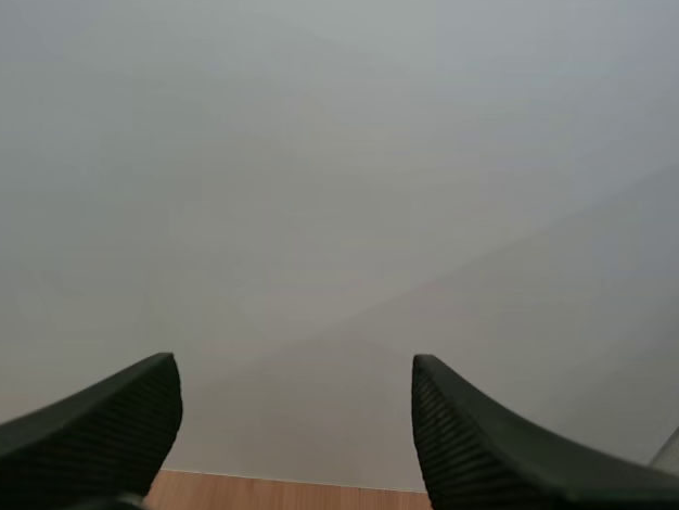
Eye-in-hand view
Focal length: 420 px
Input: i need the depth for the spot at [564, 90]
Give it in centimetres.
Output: The depth is 28.9cm.
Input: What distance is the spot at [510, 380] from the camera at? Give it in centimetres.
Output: Roughly 45.9cm from the viewpoint.
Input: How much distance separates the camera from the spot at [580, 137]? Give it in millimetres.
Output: Somewhere near 306mm.
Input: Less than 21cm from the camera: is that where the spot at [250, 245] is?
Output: No
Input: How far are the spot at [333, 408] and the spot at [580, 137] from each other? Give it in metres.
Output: roughly 0.390m
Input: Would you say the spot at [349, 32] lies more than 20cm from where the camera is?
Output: Yes
